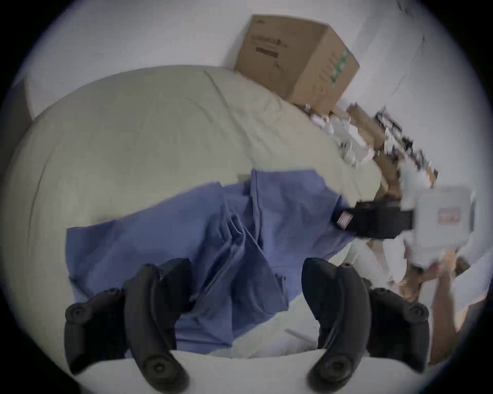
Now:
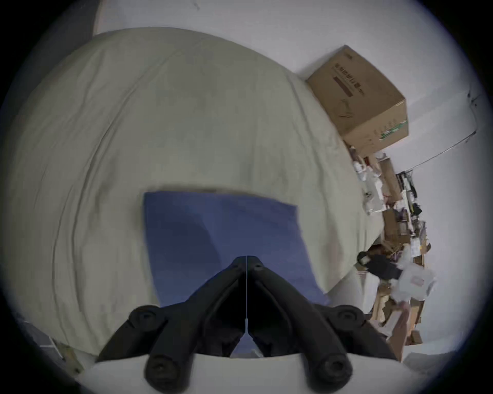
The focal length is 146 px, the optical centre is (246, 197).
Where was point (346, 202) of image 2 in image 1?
[309, 160]
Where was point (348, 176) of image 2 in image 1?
[304, 133]
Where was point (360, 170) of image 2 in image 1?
[323, 124]
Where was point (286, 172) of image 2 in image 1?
[178, 157]
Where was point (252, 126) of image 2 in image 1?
[136, 130]
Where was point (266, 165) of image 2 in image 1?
[146, 161]
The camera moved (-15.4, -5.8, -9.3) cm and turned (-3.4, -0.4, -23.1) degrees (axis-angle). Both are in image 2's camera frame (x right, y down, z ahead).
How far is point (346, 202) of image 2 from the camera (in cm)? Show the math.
In image 1: (309, 160)
Lens distortion: too large to triangulate
Depth by eye ≈ 42.5 cm
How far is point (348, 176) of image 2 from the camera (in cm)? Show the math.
In image 1: (304, 133)
Lens distortion: too large to triangulate
Depth by eye ≈ 51.2 cm
